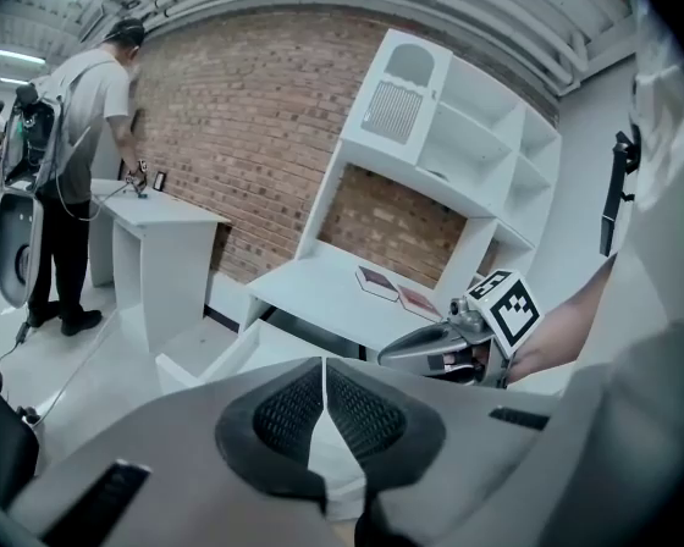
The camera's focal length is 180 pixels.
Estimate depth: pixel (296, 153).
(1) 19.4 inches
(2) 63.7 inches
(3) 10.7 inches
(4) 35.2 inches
(4)
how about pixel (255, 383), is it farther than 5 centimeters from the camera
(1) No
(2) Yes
(2)
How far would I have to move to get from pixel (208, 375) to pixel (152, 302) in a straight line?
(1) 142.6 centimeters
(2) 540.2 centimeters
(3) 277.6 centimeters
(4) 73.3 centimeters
(4)
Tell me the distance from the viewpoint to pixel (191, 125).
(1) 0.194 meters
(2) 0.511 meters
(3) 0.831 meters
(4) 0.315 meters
(3)
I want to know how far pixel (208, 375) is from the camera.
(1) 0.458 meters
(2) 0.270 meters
(2)
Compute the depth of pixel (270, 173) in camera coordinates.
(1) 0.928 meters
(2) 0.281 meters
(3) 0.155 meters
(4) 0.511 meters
(1)
